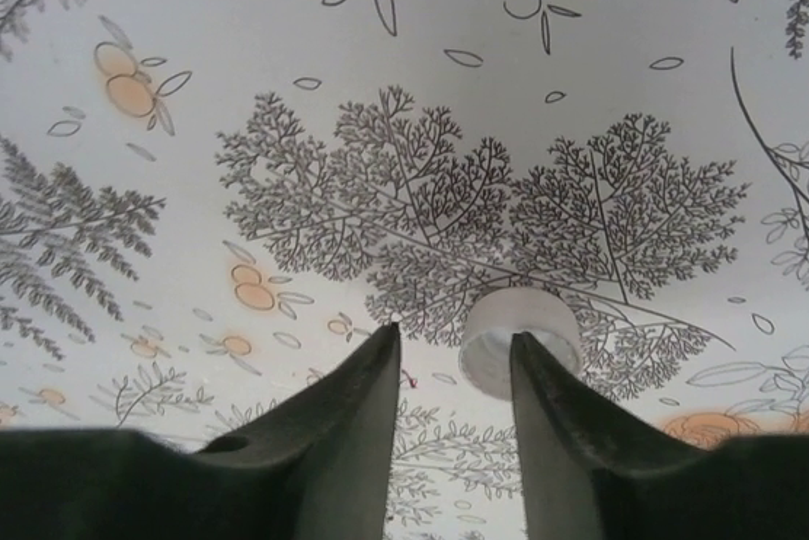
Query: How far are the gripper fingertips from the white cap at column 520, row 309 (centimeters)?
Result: 1.9 cm
